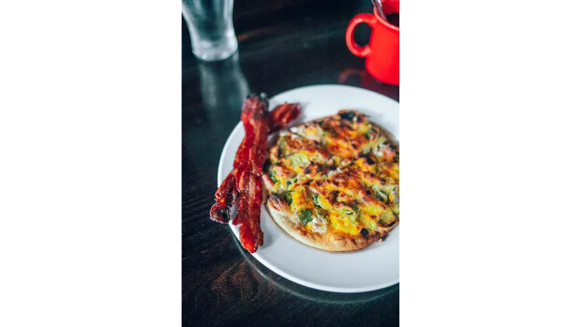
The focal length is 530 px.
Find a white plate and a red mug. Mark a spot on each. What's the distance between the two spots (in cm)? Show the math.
White plate: at (305, 256), depth ≈ 58.0 cm
Red mug: at (377, 47), depth ≈ 69.9 cm
Difference in the image plane ≈ 27.3 cm
Depth difference = 69.9 − 58.0 = 11.9 cm
Straight-line distance = √(difference in the image plane² + depth difference²) = √(27.3² + 11.9²) = 29.8 cm
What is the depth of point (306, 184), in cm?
63.0
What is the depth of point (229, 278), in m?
0.597
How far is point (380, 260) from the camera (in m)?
0.580
